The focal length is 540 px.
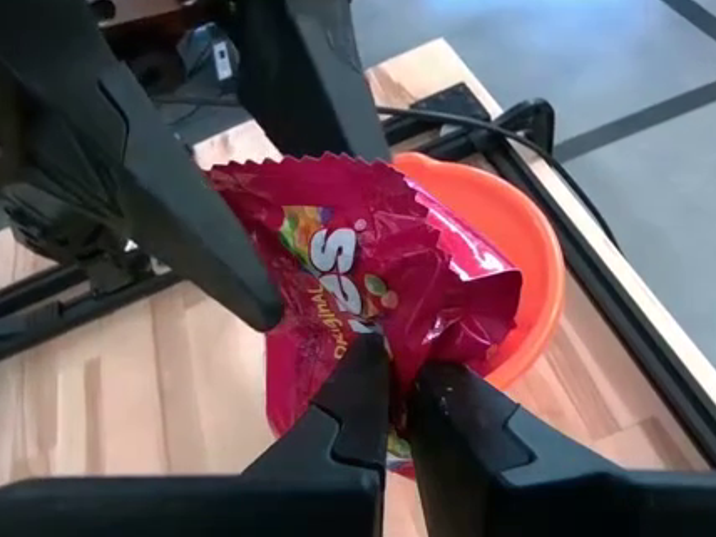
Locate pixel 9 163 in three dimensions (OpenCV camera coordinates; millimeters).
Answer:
(-73, -22, 114)

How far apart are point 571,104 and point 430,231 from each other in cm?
177.3

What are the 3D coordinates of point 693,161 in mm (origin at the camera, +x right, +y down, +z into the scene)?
(894, -285, 1443)

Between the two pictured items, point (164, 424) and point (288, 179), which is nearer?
point (288, 179)

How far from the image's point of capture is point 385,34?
7.067 ft

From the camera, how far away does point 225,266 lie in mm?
96

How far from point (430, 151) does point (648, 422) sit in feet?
0.961

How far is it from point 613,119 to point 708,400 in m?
1.466

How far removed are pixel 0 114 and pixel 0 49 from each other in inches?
0.79

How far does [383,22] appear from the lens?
2.212 metres

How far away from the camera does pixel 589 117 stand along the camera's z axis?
5.322 feet

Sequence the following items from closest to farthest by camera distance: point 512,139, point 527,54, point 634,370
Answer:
point 634,370
point 512,139
point 527,54

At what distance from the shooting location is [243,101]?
150mm

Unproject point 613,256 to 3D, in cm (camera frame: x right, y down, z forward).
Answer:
(19.6, -0.9, 41.8)

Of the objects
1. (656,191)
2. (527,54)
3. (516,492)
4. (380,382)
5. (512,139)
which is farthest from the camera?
(527,54)

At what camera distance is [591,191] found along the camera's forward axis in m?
1.469

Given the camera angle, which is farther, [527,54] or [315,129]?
[527,54]

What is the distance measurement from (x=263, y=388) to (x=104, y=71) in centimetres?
37.1

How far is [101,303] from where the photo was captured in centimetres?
51.5

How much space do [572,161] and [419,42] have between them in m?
0.820

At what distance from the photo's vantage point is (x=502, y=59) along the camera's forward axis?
1874 millimetres

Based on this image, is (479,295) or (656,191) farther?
(656,191)

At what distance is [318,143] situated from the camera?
0.119 metres
